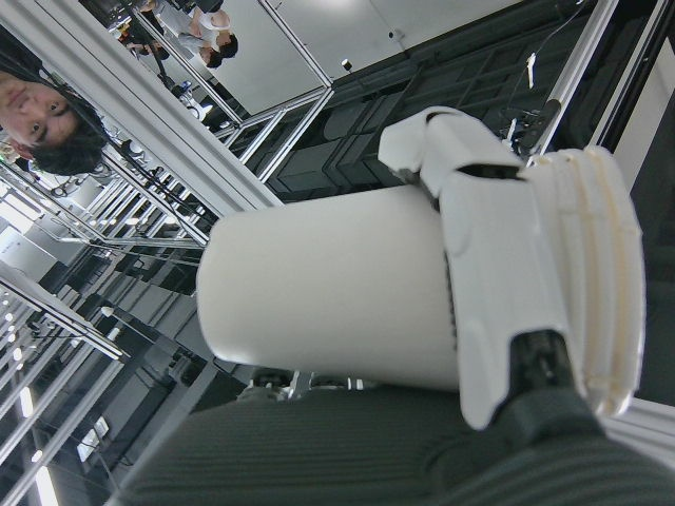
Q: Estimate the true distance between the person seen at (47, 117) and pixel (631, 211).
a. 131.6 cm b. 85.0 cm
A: a
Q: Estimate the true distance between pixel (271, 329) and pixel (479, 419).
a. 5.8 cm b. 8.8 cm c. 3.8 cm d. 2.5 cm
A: a
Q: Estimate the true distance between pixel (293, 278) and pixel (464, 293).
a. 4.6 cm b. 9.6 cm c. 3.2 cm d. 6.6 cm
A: a
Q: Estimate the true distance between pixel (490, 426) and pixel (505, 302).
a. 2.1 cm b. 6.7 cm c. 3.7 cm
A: a
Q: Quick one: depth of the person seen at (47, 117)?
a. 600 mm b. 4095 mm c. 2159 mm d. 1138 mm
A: d
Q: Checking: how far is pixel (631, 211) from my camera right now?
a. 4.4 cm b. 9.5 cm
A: b
